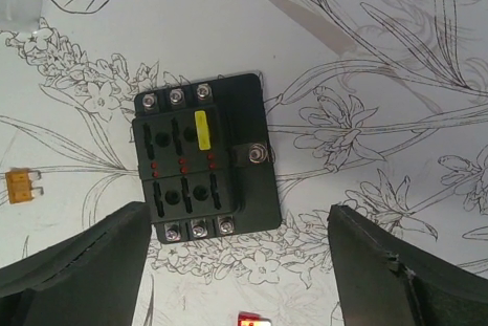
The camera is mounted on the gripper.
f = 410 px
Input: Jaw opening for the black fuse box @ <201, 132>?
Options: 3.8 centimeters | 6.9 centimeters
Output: 6.9 centimeters
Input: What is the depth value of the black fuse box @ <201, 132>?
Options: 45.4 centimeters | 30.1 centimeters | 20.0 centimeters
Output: 20.0 centimeters
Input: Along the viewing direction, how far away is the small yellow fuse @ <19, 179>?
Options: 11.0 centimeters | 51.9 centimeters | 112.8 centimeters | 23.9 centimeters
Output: 23.9 centimeters
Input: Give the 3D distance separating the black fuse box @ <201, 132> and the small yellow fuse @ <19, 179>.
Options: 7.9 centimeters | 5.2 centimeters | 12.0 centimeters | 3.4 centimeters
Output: 12.0 centimeters
